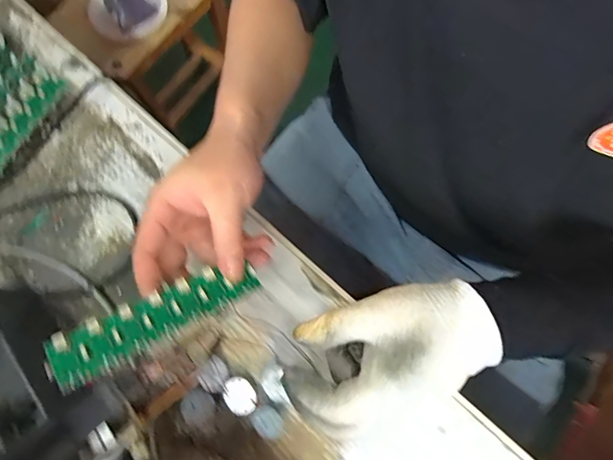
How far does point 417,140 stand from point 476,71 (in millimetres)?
104

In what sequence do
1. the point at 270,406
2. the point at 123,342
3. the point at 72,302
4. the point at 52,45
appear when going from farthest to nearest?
the point at 52,45, the point at 72,302, the point at 270,406, the point at 123,342

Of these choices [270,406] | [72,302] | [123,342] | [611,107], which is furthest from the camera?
[72,302]

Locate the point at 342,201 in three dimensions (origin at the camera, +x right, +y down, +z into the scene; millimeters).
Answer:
(43, -34, 484)

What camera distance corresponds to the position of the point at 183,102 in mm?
1042

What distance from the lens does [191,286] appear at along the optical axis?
29.2cm

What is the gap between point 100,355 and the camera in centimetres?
25.9

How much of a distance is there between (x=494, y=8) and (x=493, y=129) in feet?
0.284

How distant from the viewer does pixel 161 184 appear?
303 mm

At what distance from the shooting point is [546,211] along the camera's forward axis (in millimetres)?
326

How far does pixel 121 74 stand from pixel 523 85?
0.730 metres

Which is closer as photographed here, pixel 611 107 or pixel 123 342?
pixel 611 107

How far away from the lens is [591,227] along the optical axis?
316mm

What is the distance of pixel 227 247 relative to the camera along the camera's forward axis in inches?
11.44

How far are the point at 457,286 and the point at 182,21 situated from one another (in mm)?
779

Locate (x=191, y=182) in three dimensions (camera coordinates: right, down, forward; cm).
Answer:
(-8.2, -3.4, 29.4)

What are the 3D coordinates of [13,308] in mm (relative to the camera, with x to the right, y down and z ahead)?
(-249, 67, 352)

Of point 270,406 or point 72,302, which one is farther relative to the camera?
point 72,302

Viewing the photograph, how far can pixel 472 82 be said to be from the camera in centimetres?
27.5

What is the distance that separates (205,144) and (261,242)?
0.088m

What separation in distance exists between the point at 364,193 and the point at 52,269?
316mm

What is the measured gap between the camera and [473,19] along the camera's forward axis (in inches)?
9.54

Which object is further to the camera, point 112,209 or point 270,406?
point 112,209
